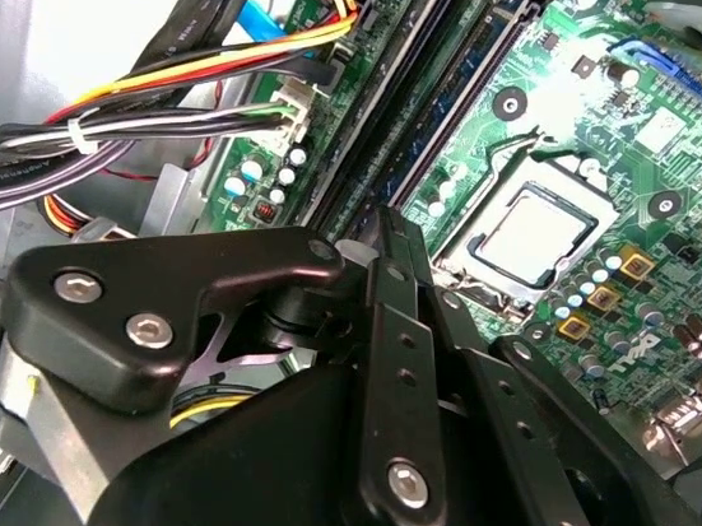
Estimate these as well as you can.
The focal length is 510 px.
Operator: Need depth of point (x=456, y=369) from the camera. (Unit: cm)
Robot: 10.3 cm
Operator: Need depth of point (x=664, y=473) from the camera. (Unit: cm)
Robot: 22.6 cm
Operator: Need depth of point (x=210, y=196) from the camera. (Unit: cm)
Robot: 20.6 cm
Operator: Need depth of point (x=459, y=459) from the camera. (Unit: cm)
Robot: 8.3 cm
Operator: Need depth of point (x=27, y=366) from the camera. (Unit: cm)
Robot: 7.2 cm
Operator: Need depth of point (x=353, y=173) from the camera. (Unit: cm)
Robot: 18.7 cm
